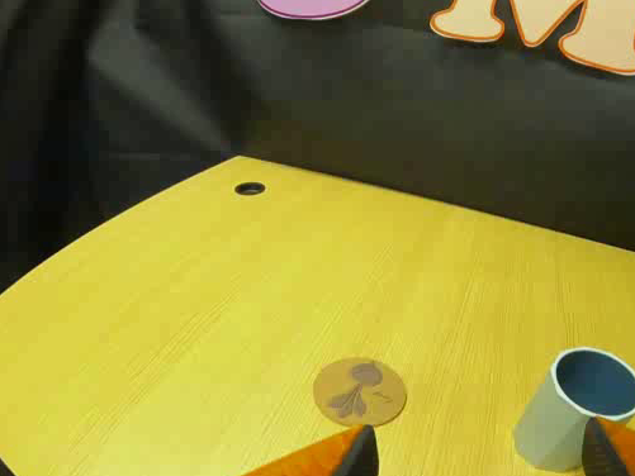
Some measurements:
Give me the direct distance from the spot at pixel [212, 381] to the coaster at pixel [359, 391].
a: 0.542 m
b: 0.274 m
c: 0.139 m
c
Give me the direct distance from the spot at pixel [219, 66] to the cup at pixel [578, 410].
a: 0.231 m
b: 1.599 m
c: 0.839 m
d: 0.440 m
c
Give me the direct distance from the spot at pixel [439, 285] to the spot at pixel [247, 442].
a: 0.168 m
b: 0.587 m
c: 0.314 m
c
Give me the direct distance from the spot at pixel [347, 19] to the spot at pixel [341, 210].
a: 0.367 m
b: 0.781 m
a
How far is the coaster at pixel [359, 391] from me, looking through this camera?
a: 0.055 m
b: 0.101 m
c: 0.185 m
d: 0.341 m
d
